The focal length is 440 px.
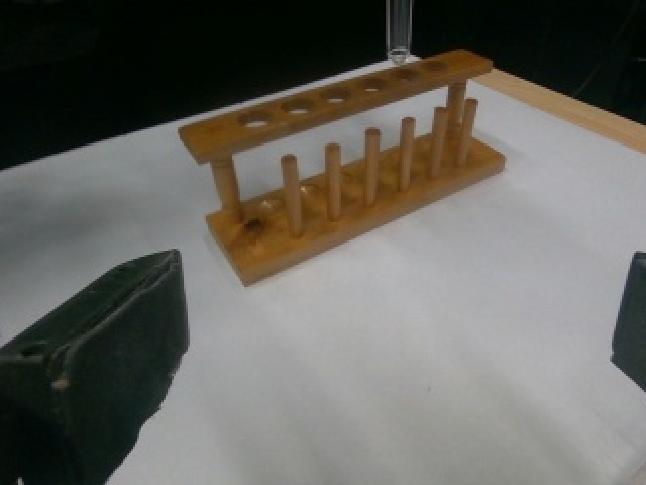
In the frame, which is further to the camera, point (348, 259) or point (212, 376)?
point (348, 259)

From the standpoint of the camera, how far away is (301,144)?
421 mm

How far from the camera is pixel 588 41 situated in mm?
1270

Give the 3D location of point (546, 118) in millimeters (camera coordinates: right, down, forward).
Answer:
(230, -128, 436)

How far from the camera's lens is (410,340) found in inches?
9.75

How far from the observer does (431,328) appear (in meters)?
0.25

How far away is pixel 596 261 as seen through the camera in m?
0.28

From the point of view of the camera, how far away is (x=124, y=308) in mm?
70

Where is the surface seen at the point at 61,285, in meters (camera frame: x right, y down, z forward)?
(-0.171, 0.029, 0.300)

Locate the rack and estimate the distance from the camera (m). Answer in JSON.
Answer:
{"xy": [352, 182], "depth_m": 0.343}

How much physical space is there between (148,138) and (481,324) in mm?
362

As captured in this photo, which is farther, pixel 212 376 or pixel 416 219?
pixel 416 219

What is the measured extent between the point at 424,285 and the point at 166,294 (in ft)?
0.71

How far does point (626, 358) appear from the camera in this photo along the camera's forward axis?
0.267 ft

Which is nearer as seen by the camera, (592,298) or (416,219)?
(592,298)

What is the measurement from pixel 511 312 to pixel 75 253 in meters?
0.30

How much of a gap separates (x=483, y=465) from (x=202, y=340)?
0.532 feet

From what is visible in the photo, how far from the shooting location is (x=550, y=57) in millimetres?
1359
